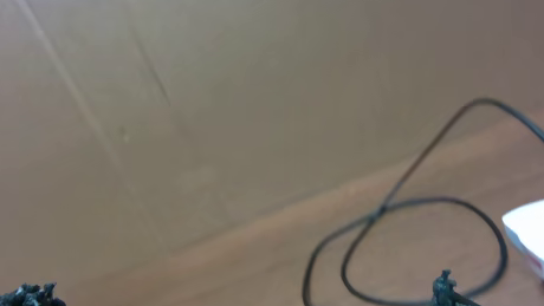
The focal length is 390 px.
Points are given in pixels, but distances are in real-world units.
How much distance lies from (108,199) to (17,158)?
0.580 ft

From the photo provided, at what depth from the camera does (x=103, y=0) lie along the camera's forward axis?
0.567 meters

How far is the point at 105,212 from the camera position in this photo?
0.673 metres

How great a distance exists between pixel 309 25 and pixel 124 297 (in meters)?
0.519

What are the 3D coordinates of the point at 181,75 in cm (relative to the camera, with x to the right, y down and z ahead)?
(-14.3, -12.3, 59.8)

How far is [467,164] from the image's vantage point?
1.740ft

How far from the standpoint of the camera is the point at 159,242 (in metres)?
0.689

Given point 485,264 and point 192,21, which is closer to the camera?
point 485,264

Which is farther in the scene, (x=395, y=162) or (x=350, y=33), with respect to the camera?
(x=395, y=162)

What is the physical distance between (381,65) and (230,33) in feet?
0.756

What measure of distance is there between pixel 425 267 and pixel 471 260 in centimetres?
4.2

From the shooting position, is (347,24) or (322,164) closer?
(347,24)

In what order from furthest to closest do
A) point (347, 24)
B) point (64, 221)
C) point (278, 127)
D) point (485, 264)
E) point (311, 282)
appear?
point (64, 221)
point (278, 127)
point (347, 24)
point (311, 282)
point (485, 264)

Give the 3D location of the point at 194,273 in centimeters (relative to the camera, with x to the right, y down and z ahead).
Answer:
(-12.0, 18.7, 58.1)

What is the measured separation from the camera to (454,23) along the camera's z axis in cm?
56.7

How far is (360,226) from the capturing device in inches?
19.91

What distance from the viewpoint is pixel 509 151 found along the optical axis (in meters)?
0.517

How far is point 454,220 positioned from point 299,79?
0.293m

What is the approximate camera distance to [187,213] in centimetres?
66.9

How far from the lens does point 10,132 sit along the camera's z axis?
2.077ft

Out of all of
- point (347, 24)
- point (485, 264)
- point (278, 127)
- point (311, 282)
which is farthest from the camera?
point (278, 127)

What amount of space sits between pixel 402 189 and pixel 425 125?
128mm

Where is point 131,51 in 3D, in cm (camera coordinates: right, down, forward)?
(-22.0, -15.9, 58.9)
